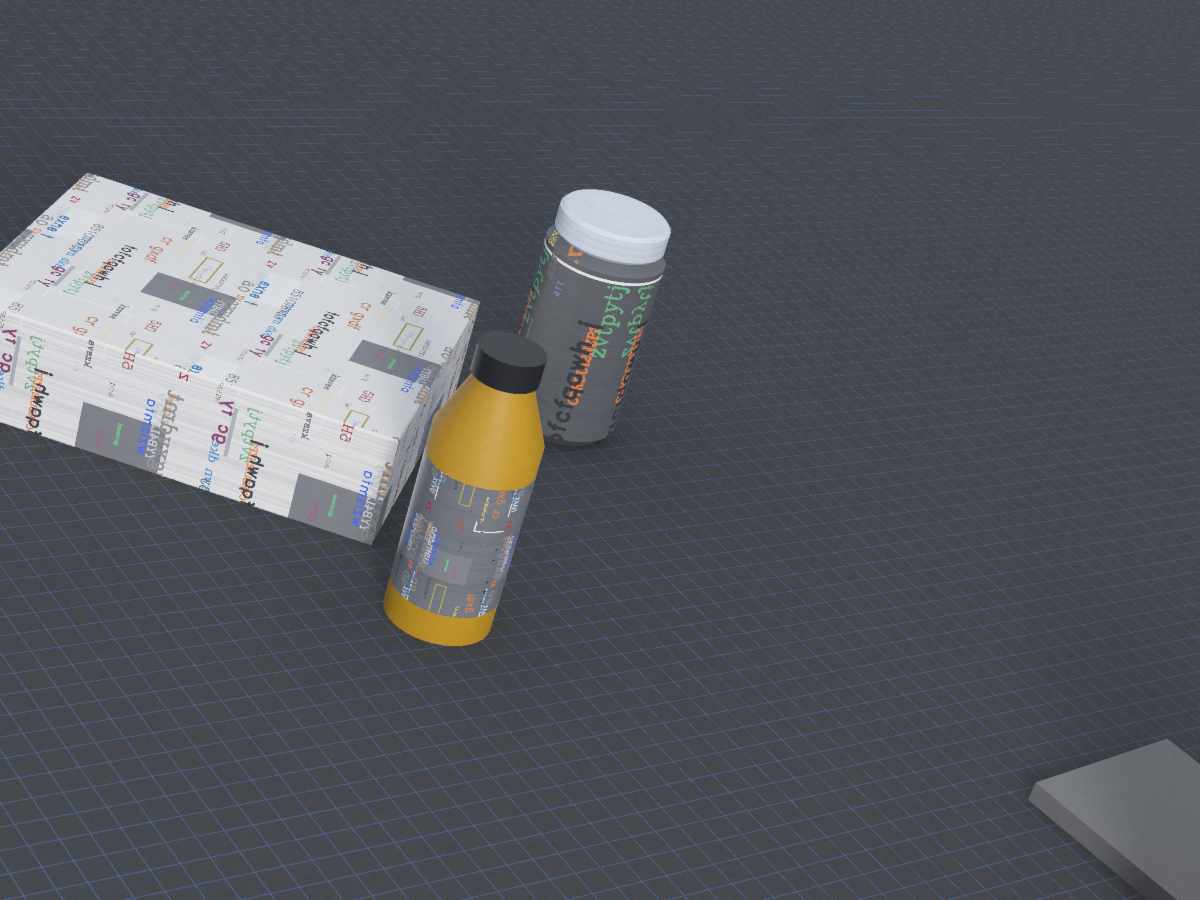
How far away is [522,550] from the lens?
1.160 m

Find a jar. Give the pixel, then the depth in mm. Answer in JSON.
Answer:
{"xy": [592, 309], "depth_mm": 1219}

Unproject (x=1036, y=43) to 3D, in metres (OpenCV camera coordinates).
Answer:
(0.379, -0.353, 2.140)

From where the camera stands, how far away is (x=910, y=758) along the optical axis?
1.094 metres

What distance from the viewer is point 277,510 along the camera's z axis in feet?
3.697

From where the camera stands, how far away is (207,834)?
3.015 ft

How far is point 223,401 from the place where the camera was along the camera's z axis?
1107 millimetres

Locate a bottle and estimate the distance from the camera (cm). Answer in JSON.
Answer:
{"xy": [470, 497], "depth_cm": 103.7}

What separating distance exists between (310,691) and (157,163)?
510mm

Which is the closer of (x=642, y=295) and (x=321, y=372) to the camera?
(x=321, y=372)

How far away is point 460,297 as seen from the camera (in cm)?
124.7

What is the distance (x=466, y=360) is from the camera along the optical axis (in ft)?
4.318

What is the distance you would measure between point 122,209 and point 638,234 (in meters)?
0.258

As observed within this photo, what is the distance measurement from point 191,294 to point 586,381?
0.203 m

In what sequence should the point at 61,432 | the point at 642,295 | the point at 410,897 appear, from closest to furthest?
the point at 410,897, the point at 61,432, the point at 642,295

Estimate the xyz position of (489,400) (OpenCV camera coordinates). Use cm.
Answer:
(-4.6, -2.1, 102.7)

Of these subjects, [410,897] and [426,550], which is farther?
[426,550]

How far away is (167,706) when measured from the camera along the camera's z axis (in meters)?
0.981

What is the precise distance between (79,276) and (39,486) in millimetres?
115
